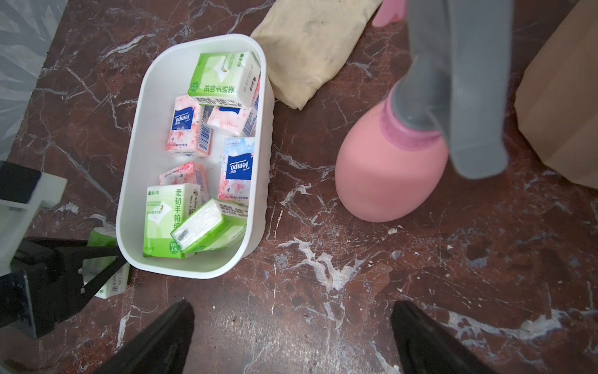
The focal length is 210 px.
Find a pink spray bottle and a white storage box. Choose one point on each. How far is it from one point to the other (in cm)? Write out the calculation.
Pink spray bottle: at (439, 114), depth ≈ 7.1 cm
White storage box: at (167, 78), depth ≈ 27.9 cm
Gap across the image ≈ 24.3 cm
Depth gap = 27.9 - 7.1 = 20.8 cm
Total distance = sqrt(gap across the image^2 + depth gap^2) = sqrt(24.3^2 + 20.8^2) = 32.0 cm
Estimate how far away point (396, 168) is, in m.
0.12
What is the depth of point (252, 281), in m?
0.25
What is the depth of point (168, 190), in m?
0.23
